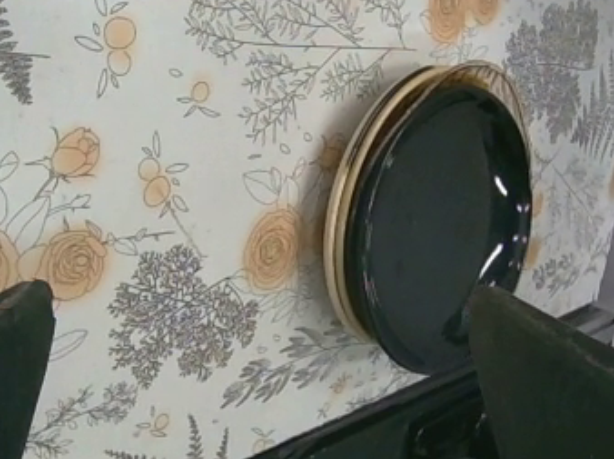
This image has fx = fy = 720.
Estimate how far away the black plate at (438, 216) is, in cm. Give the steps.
Physical span ≈ 14.6 cm
Edge pixels: (403, 368), (474, 86)
Span in the image = √((474 − 403)² + (368 − 86)²) = 291 px
Depth = focal length × physical span ÷ span in the image = 720 × 14.6 ÷ 291 = 36.1 cm
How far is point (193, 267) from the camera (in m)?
0.295
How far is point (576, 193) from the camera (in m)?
0.594
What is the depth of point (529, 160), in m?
0.407
